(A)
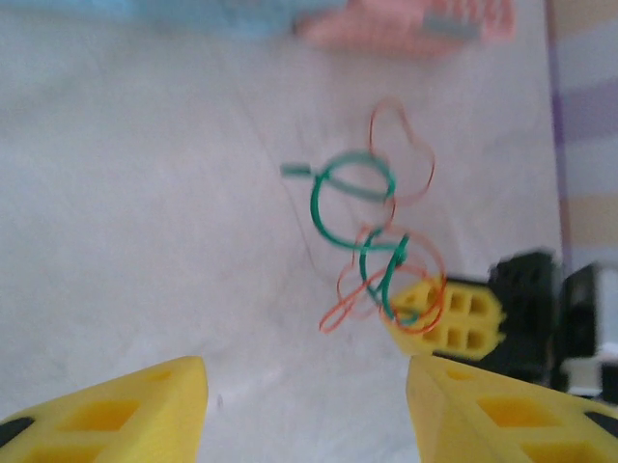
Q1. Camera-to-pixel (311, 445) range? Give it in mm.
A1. 313

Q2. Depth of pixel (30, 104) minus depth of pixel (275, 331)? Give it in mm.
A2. -90

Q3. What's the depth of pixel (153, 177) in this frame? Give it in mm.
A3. 243

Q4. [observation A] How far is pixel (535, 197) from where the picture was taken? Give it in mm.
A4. 554

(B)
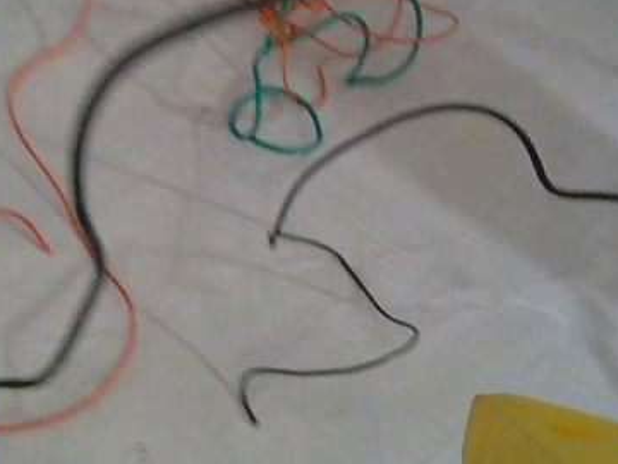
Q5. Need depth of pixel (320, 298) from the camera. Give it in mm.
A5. 310

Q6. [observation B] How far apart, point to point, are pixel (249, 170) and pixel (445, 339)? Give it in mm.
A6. 120

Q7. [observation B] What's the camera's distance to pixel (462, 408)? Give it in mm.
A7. 318

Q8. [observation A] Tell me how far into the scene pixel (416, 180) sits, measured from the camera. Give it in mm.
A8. 394

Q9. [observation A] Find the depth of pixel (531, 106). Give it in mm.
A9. 547

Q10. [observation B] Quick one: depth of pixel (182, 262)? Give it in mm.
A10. 290

